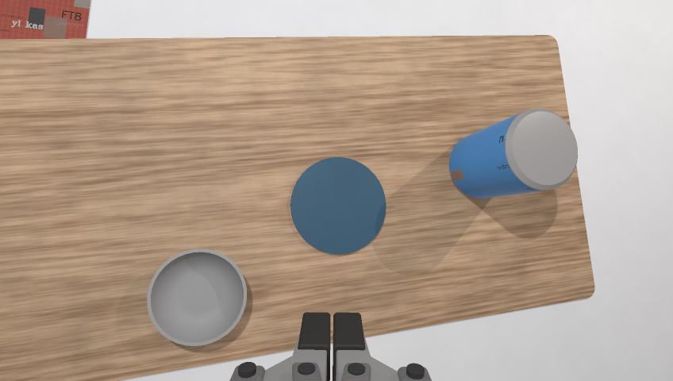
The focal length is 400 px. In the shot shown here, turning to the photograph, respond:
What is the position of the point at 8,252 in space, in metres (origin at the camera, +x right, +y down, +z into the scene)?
(-0.292, 0.056, 0.354)

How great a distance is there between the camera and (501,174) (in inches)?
14.23

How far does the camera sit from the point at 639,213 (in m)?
0.500

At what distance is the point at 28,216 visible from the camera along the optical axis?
360 mm

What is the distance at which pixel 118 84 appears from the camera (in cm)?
38.6

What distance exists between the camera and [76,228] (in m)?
0.367

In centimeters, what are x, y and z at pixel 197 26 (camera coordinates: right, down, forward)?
(-14.3, -16.9, 40.9)

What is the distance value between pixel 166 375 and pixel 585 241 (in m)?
0.483

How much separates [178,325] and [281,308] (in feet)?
0.314

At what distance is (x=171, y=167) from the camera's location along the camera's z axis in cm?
38.9

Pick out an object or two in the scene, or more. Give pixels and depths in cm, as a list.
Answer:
- can [515,155]: 34.3 cm
- coaster [338,205]: 41.5 cm
- bowl [197,297]: 37.9 cm

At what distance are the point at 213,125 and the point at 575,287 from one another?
0.449m

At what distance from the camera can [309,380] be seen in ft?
0.316

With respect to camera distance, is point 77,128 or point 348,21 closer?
point 77,128

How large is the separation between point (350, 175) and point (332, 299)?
0.131 m

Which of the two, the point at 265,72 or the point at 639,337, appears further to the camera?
the point at 639,337

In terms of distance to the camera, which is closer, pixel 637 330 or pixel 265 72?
pixel 265 72

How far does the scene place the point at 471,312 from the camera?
0.439 metres
